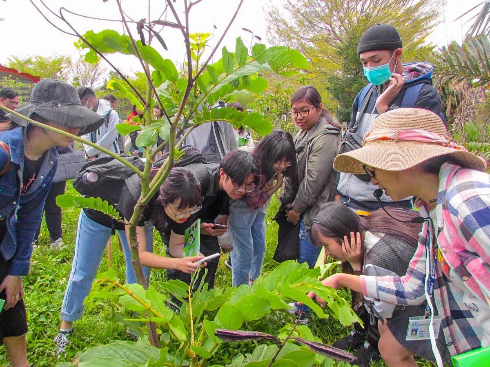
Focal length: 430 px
In the real world, how long is the wide-brimmed straw hat near [406, 143], in meters? Digits only.
0.390
